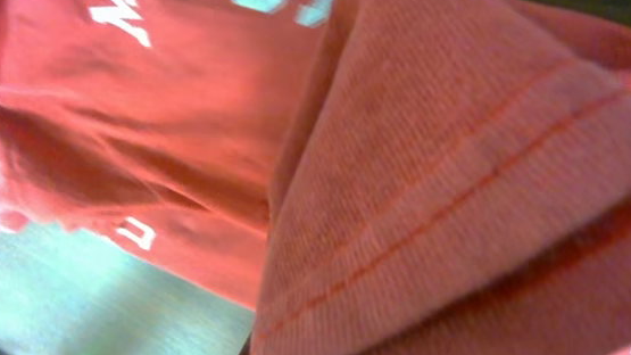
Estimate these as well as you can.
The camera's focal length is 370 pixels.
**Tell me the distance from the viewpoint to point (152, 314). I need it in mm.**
It's 285mm away.

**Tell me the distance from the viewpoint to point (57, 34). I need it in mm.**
It's 223mm away.

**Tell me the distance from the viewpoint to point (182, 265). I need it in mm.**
It's 239mm away.

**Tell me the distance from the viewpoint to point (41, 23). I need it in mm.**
It's 226mm away.

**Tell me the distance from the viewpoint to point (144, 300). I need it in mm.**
It's 284mm away.

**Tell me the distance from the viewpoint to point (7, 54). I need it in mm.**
It's 244mm away.

